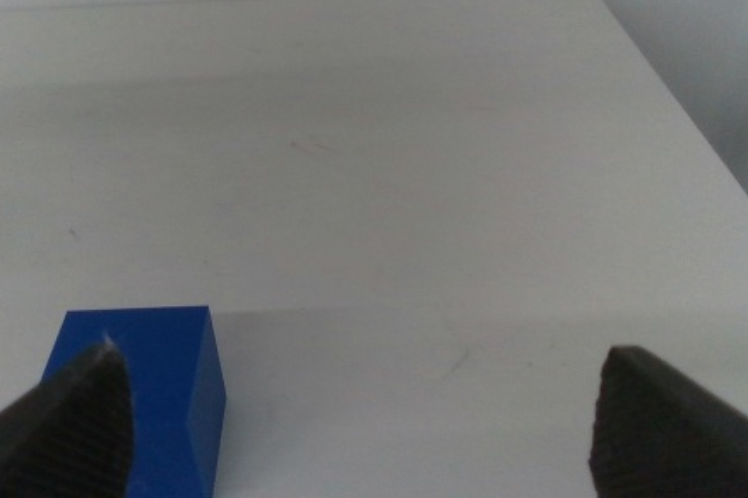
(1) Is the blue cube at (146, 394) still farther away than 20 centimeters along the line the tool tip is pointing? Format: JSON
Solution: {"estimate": false}
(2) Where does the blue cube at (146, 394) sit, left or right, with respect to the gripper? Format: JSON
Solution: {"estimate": "left"}
